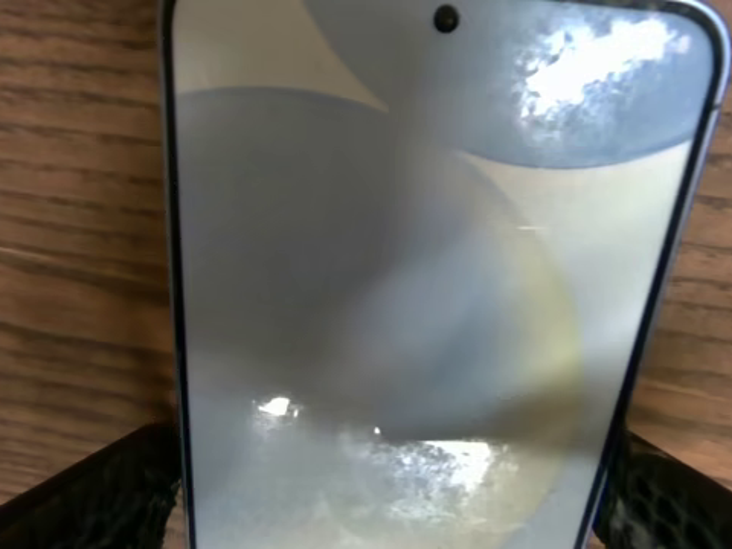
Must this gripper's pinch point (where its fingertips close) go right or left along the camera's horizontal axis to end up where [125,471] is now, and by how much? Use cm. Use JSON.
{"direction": "left", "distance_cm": 4.2}

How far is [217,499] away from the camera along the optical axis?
0.089 m

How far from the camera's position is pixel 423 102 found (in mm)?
64

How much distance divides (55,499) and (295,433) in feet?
0.109

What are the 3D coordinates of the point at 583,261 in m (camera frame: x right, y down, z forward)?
(0.031, -0.002, 0.070)

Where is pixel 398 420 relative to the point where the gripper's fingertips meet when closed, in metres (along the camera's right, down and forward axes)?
(0.002, -0.010, -0.015)

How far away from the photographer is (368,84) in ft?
0.208

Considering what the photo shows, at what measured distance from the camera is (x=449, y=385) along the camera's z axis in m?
0.077

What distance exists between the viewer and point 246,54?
0.063 meters

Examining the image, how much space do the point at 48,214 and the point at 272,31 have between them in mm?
51

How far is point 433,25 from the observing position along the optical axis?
0.060 metres

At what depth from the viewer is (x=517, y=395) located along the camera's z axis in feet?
0.254

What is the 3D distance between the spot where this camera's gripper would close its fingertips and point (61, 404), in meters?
0.062

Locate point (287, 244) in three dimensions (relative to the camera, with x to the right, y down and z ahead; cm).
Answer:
(-1.1, -0.4, 7.2)

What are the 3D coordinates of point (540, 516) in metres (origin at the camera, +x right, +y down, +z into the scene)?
(0.031, 0.043, 0.086)

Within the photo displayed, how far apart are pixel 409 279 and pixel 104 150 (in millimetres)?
52

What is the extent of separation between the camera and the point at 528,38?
60 millimetres

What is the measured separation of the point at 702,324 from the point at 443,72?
6.4 cm

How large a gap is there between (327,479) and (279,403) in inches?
0.66

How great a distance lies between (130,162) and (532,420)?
77 millimetres

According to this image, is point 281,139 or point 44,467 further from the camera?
point 44,467

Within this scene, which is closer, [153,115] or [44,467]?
[153,115]

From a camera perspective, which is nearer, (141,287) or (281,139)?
(281,139)

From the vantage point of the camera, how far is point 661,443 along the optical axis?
0.092 meters
